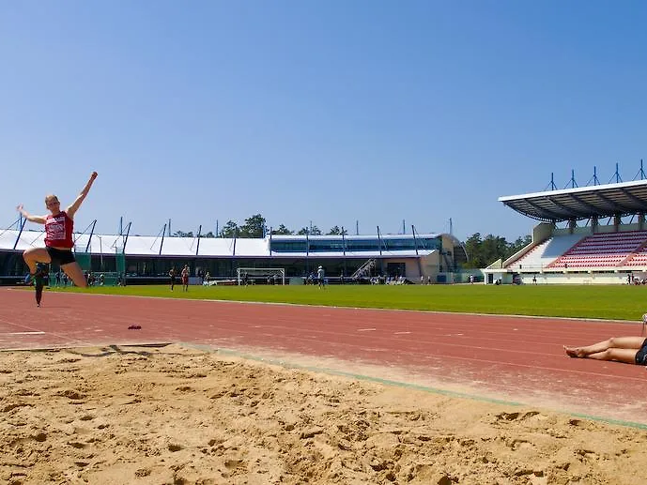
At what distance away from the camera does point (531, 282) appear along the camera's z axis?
58246 mm

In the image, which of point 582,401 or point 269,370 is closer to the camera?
point 582,401

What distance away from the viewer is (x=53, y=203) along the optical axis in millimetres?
8667

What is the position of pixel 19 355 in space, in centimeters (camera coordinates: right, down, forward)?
(-397, 147, 834)

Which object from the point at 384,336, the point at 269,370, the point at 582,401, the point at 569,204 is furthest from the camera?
the point at 569,204

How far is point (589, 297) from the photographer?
1047 inches

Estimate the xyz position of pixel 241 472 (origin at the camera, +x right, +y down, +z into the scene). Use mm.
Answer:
(-480, 1354, 3756)

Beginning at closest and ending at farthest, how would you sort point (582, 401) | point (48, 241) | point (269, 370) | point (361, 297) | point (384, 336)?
point (582, 401) → point (269, 370) → point (48, 241) → point (384, 336) → point (361, 297)

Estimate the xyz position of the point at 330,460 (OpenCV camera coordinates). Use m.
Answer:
(0.04, 1.33, 3.91)

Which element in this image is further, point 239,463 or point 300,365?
point 300,365

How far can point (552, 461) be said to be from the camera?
3.75 m

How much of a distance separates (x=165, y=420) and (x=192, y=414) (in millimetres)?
260

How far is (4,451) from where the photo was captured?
4100 millimetres

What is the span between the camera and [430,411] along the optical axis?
16.4 ft

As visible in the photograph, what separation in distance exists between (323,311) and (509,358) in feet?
34.5

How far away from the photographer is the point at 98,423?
15.7ft

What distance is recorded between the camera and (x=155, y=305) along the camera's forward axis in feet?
76.9

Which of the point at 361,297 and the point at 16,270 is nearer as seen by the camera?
the point at 361,297

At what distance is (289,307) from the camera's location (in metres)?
21.5

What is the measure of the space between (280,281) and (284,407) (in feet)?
239

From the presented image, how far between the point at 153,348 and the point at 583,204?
61.0 metres

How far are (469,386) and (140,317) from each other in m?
12.4

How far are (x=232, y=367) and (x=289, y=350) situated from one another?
2201mm
